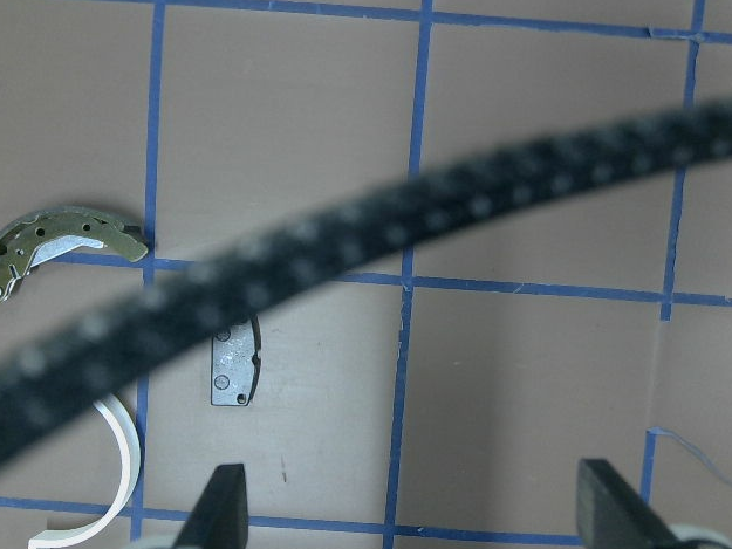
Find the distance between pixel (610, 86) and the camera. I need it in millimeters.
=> About 492 millimeters
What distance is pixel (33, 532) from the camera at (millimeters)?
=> About 515 millimeters
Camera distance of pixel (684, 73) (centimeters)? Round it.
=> About 49 centimeters
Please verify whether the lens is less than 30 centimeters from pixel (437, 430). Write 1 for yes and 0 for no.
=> 0
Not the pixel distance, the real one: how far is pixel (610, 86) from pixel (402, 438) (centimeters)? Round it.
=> About 38 centimeters
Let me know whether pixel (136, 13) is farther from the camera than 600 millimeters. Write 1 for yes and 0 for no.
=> 0
